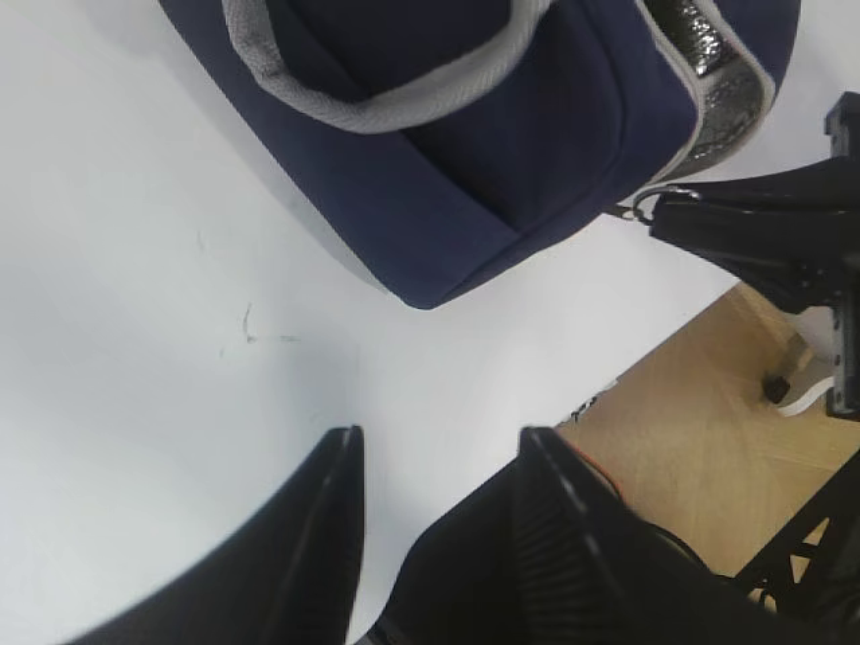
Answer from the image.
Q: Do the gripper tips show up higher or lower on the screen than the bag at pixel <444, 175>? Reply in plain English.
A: In the picture, the gripper tips appear lower than the bag at pixel <444, 175>.
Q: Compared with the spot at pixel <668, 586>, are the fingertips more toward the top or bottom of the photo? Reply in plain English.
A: The fingertips are closer to the top edge than the spot at pixel <668, 586>.
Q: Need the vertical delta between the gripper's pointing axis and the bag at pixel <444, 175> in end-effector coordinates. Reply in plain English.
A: In the wrist camera image, the vertical offset of the bag at pixel <444, 175> from the gripper's pointing line is 1.2 inches up.
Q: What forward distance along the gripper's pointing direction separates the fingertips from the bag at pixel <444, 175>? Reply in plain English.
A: Along the gripper's pointing direction, the bag at pixel <444, 175> lies ahead of the fingertips by 5.8 inches.
